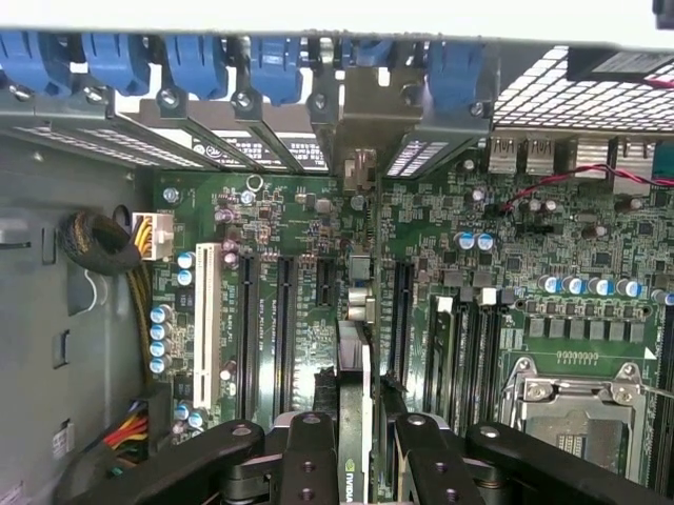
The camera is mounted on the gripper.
Is the separation between pixel (441, 233) and the camera under 0.1m? True or false?
Answer: false
Is distance camera to pixel (333, 274) smaller than 0.38m? True or false?
Answer: true
How far back from the lens is pixel (43, 362), in m? Leave out the unit.
Answer: 0.158
Which of pixel (469, 397) and pixel (258, 64) is the camera farther from?
Answer: pixel (469, 397)
the depth at pixel (587, 388), in m? Leave out the unit.
Answer: 0.217
Estimate the real-world distance between pixel (441, 233) and pixel (333, 274). (Unit: m) Leave out the unit.
Answer: 0.061
Are the camera and pixel (232, 152) separated by more than 0.3m? True or false?
Answer: false
